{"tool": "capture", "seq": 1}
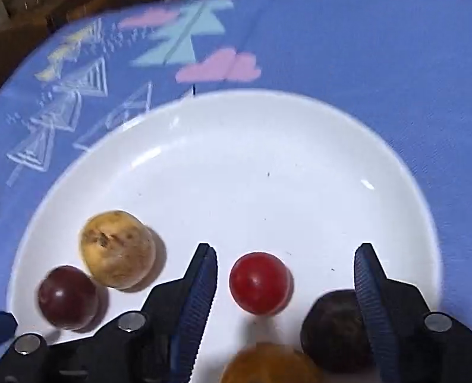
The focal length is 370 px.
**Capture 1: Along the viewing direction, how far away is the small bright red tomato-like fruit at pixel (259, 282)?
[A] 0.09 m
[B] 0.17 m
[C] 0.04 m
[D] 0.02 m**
[B]

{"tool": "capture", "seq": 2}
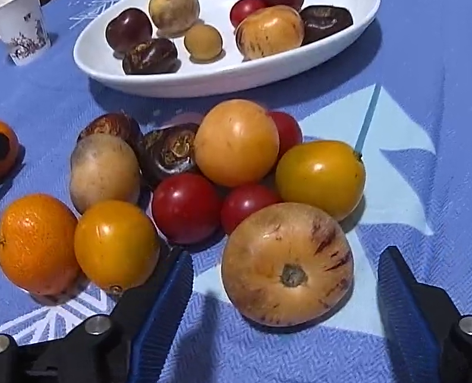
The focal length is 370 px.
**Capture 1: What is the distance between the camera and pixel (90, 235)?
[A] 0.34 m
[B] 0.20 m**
[B]

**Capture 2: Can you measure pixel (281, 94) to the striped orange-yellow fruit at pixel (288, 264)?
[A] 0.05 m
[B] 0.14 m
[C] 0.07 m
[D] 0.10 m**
[B]

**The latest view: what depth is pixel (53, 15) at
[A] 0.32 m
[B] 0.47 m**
[B]

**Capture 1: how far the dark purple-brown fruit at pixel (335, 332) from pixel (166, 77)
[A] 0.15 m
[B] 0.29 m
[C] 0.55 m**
[B]

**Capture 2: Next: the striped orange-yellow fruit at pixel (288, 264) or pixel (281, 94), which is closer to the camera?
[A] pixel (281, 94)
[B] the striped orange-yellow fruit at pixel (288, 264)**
[B]

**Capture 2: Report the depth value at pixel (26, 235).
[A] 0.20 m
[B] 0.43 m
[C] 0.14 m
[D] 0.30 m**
[C]

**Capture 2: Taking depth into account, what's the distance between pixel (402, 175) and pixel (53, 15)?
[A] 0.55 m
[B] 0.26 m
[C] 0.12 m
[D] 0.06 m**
[A]

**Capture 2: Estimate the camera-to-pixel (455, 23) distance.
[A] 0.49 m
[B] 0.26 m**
[B]

